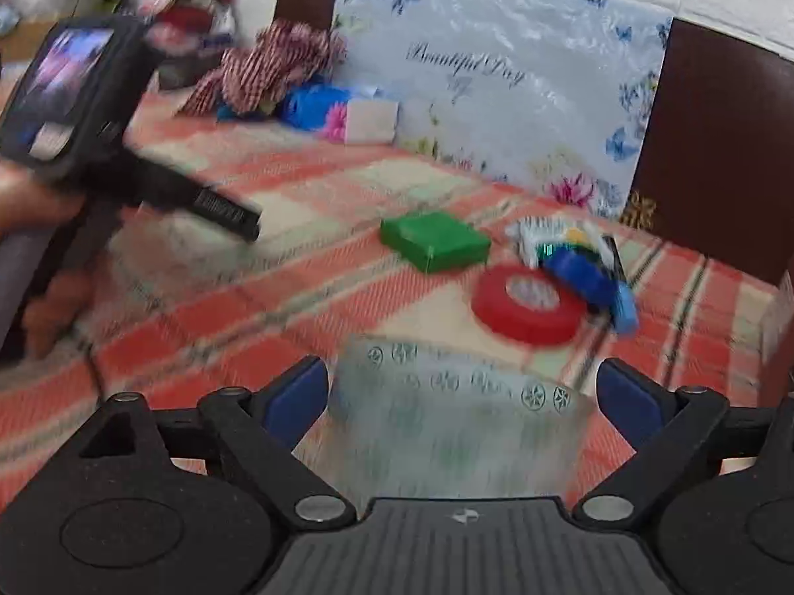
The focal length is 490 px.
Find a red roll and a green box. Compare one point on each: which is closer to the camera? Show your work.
Red roll: pixel (520, 303), depth ≈ 29.7 cm
Green box: pixel (433, 240), depth ≈ 34.0 cm
Depths: 29.7 < 34.0
Closer to the camera: red roll
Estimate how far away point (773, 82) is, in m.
0.414
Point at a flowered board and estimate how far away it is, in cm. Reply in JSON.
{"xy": [532, 86], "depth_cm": 54.4}
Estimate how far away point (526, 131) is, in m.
0.561
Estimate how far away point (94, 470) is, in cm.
5.2
